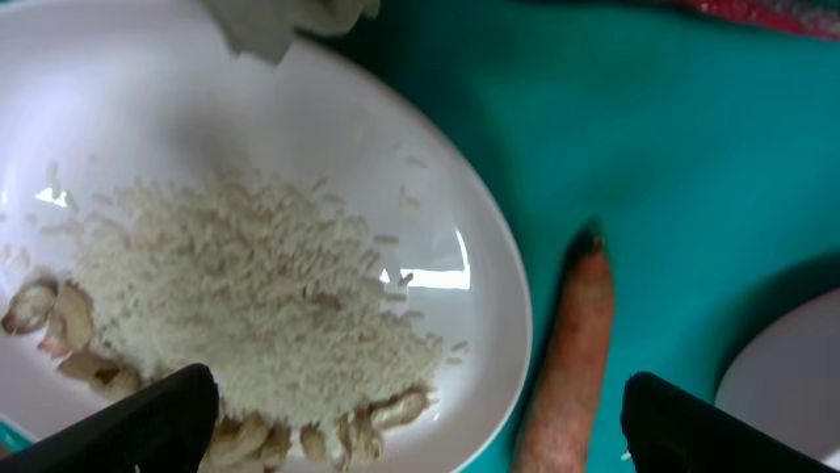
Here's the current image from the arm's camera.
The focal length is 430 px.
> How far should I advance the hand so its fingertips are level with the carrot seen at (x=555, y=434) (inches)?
1.1 inches
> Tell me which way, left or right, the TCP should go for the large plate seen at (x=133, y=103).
Left
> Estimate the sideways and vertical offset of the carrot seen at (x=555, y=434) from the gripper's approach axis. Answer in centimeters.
4.6 centimeters to the right and 5.0 centimeters down
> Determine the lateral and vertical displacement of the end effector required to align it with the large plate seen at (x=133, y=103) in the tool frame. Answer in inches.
2.9 inches to the left and 2.2 inches up
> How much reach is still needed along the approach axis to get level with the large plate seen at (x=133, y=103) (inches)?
1.7 inches
